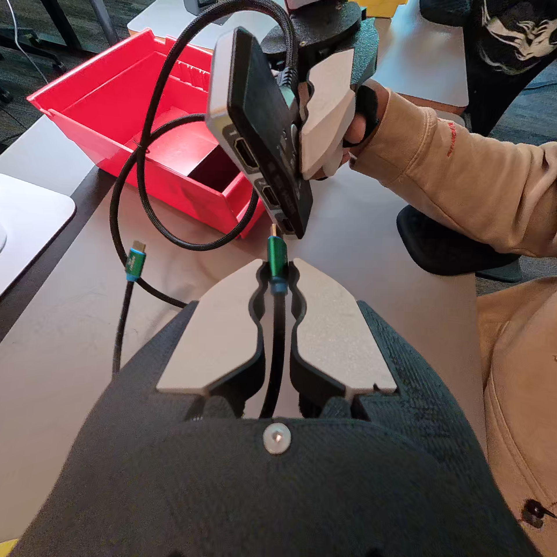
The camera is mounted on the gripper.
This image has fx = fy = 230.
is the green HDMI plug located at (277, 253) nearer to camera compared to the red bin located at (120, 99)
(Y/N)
Y

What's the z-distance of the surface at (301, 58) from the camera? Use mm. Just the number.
164

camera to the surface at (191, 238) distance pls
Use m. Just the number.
0.337

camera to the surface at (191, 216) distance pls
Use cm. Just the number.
34.8

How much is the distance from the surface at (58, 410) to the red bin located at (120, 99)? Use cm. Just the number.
43.2

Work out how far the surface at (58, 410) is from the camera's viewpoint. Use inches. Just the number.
9.7

